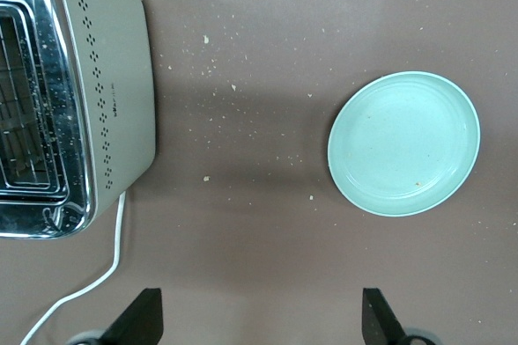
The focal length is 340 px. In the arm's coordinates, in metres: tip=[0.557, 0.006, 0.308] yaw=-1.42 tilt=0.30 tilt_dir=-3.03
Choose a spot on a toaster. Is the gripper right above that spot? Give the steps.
Toaster: pixel (77, 94)
Going straight down, the gripper lands at: (279, 123)
Offset right in the image: about -0.152 m
Offset up in the image: about 0.076 m
Image right, in the arm's axes = (cos(yaw), sin(yaw)) = (cos(-1.42), sin(-1.42)) = (0.150, -0.989)
Image up, in the arm's axes = (-sin(yaw), cos(yaw)) = (0.989, 0.150)
Move = offset right * image right + offset up * image up = -0.152 * (0.150, -0.989) + 0.076 * (0.989, 0.150) = (0.052, 0.162) m
New position = tip + move = (0.557, 0.006) + (0.052, 0.162) = (0.609, 0.168) m
Length of the move = sqrt(0.052^2 + 0.162^2) = 0.170 m
Lined up (within 0.02 m)? 0.170 >= 0.02, so no
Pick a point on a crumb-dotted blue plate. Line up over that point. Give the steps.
Crumb-dotted blue plate: pixel (403, 138)
Going straight down, the gripper lands at: (279, 123)
Offset right in the image: about 0.168 m
Offset up in the image: about -0.024 m
Image right, in the arm's axes = (cos(yaw), sin(yaw)) = (cos(-1.42), sin(-1.42)) = (0.150, -0.989)
Image up, in the arm's axes = (-sin(yaw), cos(yaw)) = (0.989, 0.150)
Move = offset right * image right + offset up * image up = 0.168 * (0.150, -0.989) + (-0.024) * (0.989, 0.150) = (0.001, -0.170) m
New position = tip + move = (0.557, 0.006) + (0.001, -0.170) = (0.558, -0.164) m
Length of the move = sqrt(0.001^2 + (-0.170)^2) = 0.170 m
Lined up before moving (within 0.02 m)? 0.170 >= 0.02, so no
